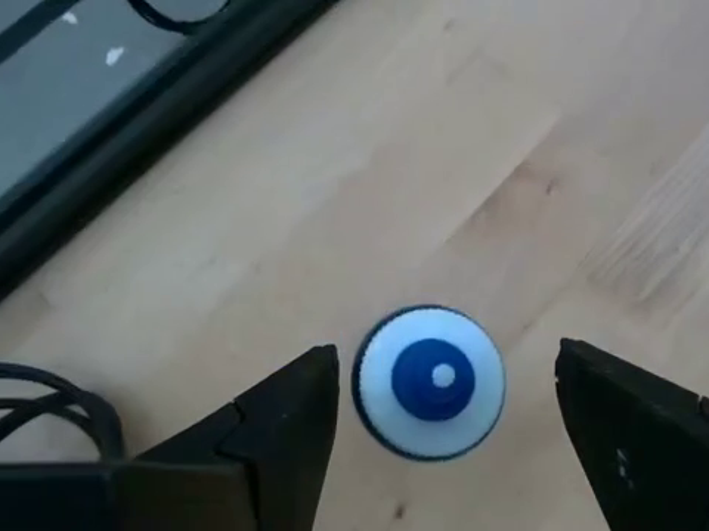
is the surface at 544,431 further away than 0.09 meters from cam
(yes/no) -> Yes.
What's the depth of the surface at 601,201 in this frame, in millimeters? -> It's roughly 183 millimeters from the lens.
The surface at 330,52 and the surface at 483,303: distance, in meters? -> Around 0.127 meters, point to point.
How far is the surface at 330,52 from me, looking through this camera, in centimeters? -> Around 21.1 centimeters.
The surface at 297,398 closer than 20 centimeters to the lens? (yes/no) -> Yes.
